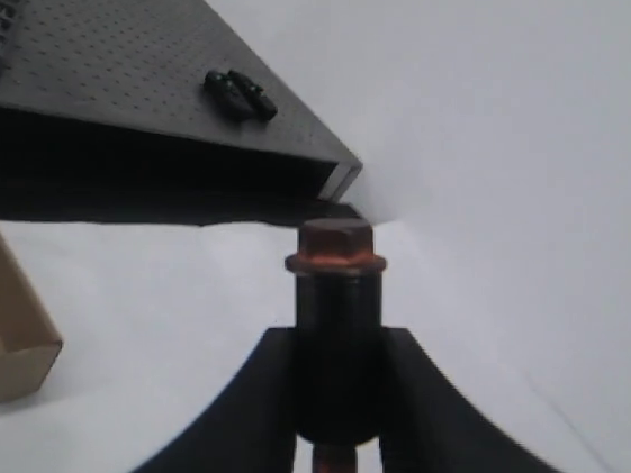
Q: How far from the camera would you say point column 431, row 179 is, in cm? Use a full sentence.
A: In camera coordinates, point column 431, row 179 has a depth of 78.5 centimetres.
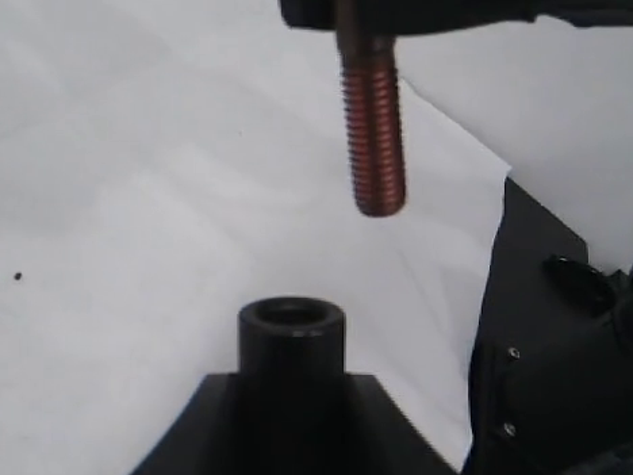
Q: How far from the camera would you say the upright sleeve seen at column 294, row 353 is, in cm? Use a full sentence.
A: In camera coordinates, the upright sleeve seen at column 294, row 353 has a depth of 10.0 centimetres.
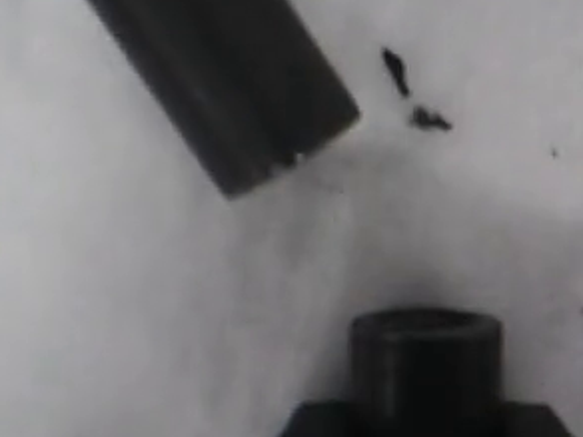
Q: How far from the camera would you say the short black sleeve seen at column 424, row 354 is, in cm? Use a full sentence.
A: In camera coordinates, the short black sleeve seen at column 424, row 354 has a depth of 9.6 centimetres.
